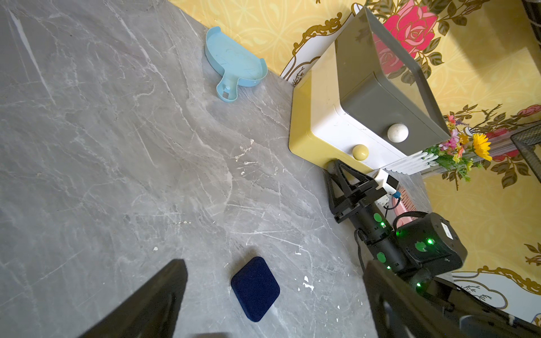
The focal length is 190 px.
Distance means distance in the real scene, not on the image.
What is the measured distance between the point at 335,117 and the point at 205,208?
0.24 metres

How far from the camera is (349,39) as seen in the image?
0.35 m

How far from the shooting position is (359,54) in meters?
0.30

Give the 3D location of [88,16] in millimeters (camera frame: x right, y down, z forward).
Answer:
(-283, -212, 290)

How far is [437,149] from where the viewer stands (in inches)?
21.24

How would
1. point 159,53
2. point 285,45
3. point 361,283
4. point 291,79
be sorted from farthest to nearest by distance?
point 291,79 → point 285,45 → point 361,283 → point 159,53

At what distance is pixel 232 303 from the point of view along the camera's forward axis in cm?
25.0

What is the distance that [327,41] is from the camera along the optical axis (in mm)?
448

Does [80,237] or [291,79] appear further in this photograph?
[291,79]

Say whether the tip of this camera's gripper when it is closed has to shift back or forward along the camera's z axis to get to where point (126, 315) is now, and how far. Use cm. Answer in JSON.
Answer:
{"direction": "back", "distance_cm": 3.2}

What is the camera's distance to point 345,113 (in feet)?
0.99

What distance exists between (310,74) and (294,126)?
130 millimetres

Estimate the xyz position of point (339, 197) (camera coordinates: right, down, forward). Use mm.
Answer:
(143, 68, 402)

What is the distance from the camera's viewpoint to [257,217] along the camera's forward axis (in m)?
0.32

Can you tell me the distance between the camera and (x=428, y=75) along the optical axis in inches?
19.41

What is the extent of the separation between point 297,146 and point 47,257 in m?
0.36

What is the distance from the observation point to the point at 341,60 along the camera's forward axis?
1.124ft

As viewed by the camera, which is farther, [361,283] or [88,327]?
[361,283]

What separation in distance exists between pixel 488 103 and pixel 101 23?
91.8 centimetres

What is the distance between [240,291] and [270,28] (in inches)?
19.17

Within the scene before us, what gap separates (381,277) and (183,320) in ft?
0.77

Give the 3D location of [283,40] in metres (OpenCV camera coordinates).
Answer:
(0.026, -0.278, 0.453)

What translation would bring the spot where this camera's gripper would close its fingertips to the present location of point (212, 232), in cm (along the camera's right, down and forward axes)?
(-8.5, 4.2, 17.4)

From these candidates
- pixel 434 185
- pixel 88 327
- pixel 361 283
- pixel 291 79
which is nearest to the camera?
pixel 88 327

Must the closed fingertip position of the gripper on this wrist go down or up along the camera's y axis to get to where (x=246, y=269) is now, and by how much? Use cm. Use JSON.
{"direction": "down", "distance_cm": 8.3}

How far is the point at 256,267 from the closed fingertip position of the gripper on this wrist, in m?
0.19

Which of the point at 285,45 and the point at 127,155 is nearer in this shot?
the point at 127,155
